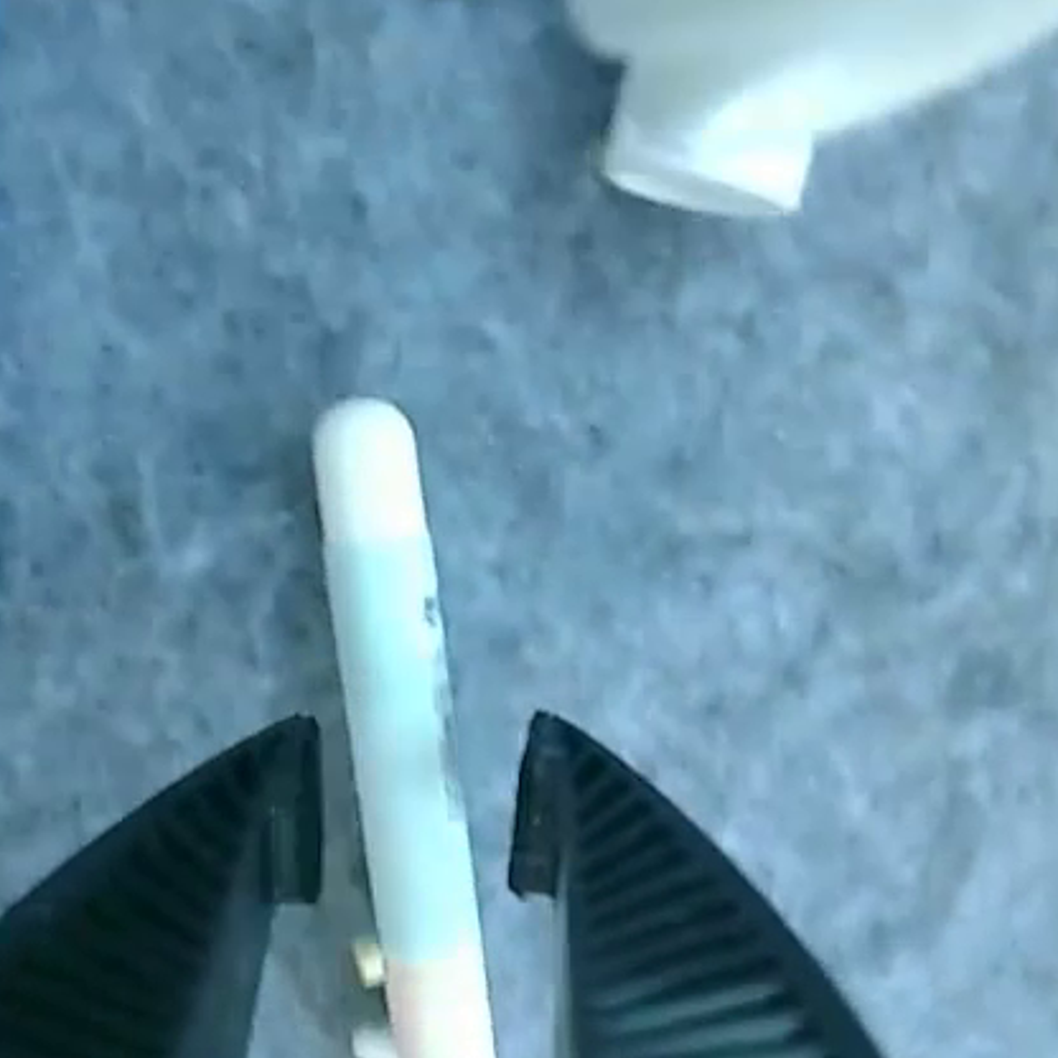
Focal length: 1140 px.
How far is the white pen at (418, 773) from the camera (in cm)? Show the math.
Physical size ≈ 1.1 cm
Opposite edges: (357, 782), (452, 769)
Size in the image = √((452 - 357)² + (782 - 769)²) = 96 px
Depth = focal length × physical size / size in the image = 1140 × 1.1 / 96 = 13.1 cm
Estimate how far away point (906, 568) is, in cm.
13.7
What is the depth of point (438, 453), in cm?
13.3
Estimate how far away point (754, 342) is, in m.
0.132
